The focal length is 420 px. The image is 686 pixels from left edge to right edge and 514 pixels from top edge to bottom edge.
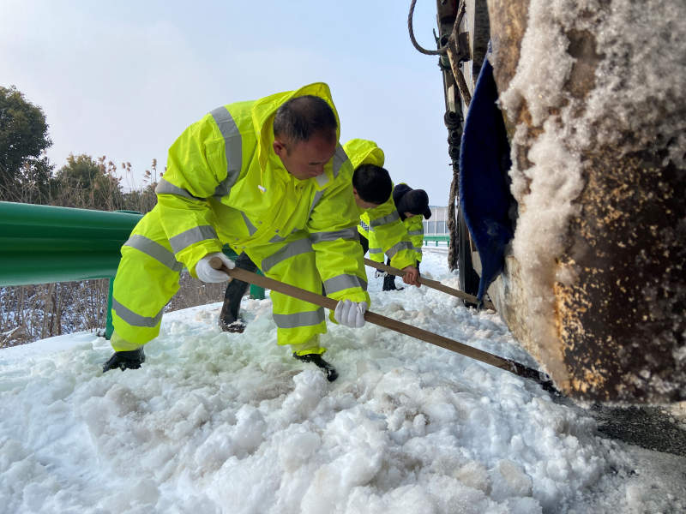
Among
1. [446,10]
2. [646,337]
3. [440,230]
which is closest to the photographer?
[646,337]

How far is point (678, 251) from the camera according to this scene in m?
0.68

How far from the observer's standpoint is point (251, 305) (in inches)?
141

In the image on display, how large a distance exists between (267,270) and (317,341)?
0.48 metres

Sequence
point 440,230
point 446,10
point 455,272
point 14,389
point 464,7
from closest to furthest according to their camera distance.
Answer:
point 14,389 → point 464,7 → point 446,10 → point 455,272 → point 440,230

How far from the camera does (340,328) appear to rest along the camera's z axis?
108 inches

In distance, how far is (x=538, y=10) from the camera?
76 centimetres

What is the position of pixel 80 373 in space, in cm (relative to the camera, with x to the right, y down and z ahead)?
(-119, 53, 188)

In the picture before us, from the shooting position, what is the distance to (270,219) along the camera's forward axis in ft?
6.68

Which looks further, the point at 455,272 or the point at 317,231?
the point at 455,272

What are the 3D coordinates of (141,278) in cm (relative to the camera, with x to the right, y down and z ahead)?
(-96, 10, 198)

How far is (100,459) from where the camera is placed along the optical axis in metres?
1.33

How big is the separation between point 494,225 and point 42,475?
1470 mm

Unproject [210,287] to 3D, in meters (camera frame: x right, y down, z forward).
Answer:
(-1.81, 0.42, 5.68)

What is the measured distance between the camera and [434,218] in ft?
56.0

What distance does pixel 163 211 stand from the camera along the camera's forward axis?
1881 mm

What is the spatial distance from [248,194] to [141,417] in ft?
3.37

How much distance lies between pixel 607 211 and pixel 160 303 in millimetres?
1900

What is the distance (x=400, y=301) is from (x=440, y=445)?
9.33ft

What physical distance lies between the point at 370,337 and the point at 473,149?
1.58m

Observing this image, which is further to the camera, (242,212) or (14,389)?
(242,212)

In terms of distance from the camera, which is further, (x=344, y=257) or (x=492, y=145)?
(x=344, y=257)

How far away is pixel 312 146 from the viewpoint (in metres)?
1.80
